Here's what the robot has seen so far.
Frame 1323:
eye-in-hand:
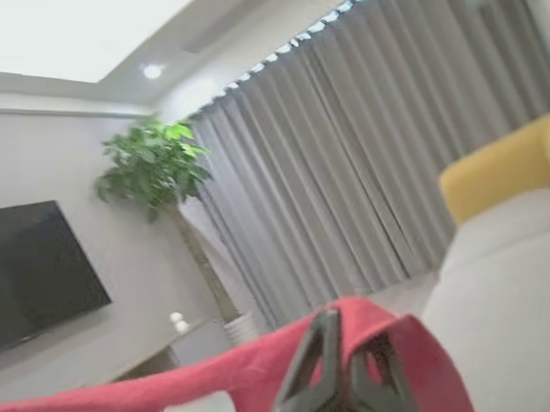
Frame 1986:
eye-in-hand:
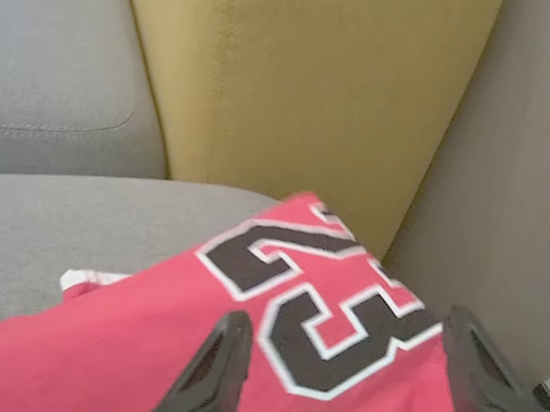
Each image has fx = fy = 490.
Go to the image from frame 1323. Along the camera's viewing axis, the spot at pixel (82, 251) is 3.09 m out.
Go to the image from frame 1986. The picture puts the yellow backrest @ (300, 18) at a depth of 0.46 m.
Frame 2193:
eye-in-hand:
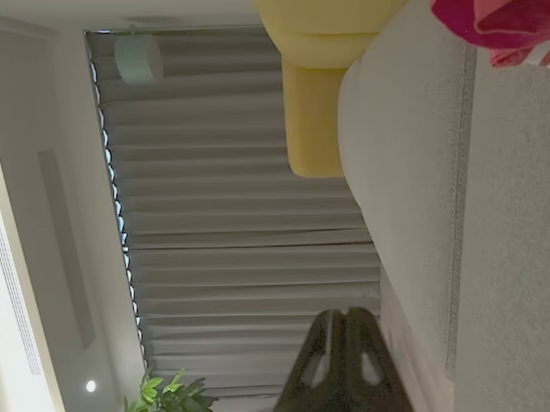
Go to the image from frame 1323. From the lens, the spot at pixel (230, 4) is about 3.69 m away.
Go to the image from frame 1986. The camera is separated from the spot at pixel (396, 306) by 0.18 m.
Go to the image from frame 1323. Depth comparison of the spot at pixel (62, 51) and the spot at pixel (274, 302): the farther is the spot at pixel (274, 302).
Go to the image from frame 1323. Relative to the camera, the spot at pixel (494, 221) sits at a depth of 2.12 m.
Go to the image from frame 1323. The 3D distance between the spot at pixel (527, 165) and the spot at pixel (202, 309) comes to 2.47 m.
